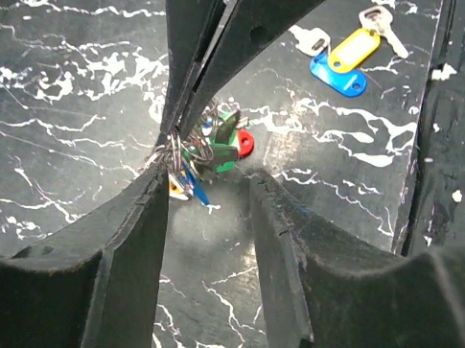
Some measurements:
is the gripper right of the silver key @ <375, 17>
Reply YES or NO. Answer: NO
L/R offset to the yellow key @ <358, 46> from the tips? Measure in m. Answer: Right by 0.119 meters
how far forward must the claw go to be level with the yellow key @ <358, 46>
Measure in m. Answer: Approximately 0.179 meters
